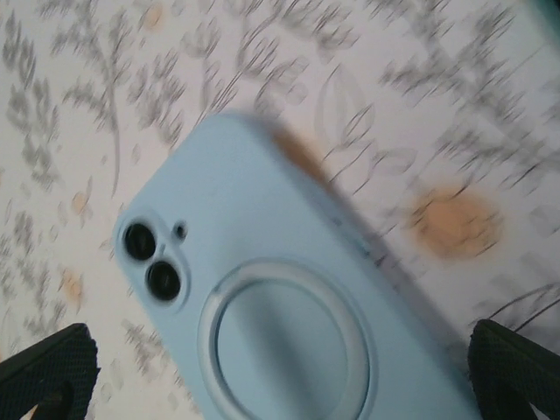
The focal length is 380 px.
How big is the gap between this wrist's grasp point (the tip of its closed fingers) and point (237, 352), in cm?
2.9

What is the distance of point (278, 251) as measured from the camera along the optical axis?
11.3 centimetres

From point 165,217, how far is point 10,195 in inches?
4.88

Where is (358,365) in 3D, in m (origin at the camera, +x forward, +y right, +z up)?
(0.100, 0.021, -0.041)

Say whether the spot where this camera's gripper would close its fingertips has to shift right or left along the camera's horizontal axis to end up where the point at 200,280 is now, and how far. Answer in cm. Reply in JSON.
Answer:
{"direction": "left", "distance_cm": 2.8}

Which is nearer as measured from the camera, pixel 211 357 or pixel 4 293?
pixel 211 357

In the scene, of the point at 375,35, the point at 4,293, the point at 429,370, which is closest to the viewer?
the point at 429,370

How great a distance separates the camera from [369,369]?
98 millimetres

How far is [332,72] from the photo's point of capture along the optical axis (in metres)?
0.118

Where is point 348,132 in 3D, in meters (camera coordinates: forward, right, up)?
(0.115, 0.021, 0.024)

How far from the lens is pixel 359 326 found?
0.100 m

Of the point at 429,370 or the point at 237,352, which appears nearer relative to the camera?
the point at 429,370

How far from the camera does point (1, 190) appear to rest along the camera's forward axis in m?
0.203

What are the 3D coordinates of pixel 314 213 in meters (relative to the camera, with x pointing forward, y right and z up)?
(0.108, 0.010, -0.001)

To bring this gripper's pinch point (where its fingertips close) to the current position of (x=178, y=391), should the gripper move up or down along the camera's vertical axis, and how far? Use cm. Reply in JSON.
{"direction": "down", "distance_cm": 3.4}

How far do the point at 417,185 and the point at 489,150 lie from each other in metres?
0.020

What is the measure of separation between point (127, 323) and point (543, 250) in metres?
0.148

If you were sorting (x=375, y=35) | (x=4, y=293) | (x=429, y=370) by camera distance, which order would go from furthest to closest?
(x=4, y=293) > (x=375, y=35) > (x=429, y=370)

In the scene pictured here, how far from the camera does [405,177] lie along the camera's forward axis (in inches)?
4.22

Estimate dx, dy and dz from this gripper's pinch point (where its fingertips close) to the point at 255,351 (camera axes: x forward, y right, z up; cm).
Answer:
(2.0, -0.9, -0.9)

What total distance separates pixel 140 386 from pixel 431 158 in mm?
139

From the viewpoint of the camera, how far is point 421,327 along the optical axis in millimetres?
100

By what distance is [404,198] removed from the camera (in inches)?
4.21

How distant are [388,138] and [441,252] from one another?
0.035 metres

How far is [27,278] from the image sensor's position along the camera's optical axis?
189mm

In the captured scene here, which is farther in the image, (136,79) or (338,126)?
(136,79)
